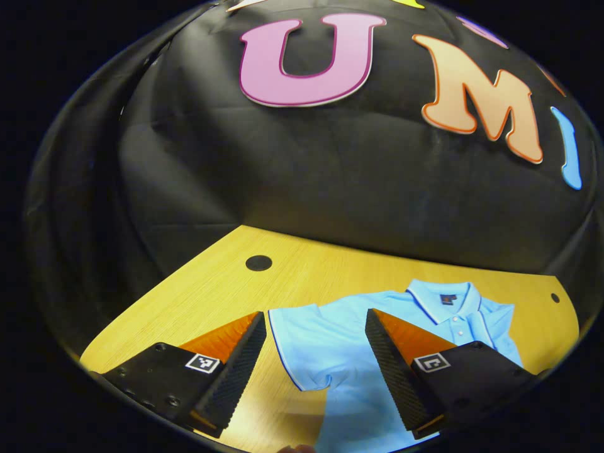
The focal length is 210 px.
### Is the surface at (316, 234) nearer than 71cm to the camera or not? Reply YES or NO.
YES

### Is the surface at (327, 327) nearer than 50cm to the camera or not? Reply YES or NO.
YES

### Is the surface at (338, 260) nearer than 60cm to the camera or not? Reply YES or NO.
YES

